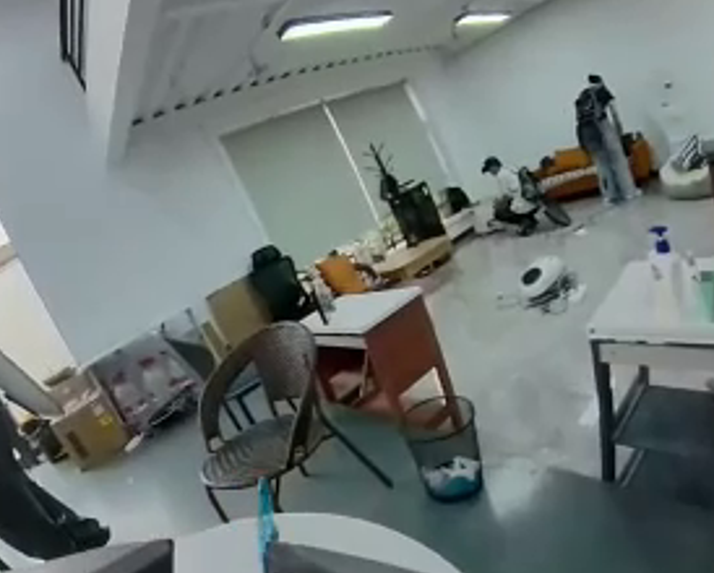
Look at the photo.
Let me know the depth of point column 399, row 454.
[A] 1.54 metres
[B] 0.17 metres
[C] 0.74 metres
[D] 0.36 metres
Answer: A
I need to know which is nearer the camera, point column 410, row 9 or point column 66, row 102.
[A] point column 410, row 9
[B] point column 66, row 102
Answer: B
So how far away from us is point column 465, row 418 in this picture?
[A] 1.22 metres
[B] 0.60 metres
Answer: A
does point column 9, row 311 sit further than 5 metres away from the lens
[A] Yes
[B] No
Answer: B
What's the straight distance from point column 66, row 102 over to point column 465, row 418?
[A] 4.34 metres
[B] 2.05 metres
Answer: A
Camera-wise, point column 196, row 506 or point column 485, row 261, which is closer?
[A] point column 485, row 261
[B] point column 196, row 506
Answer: B
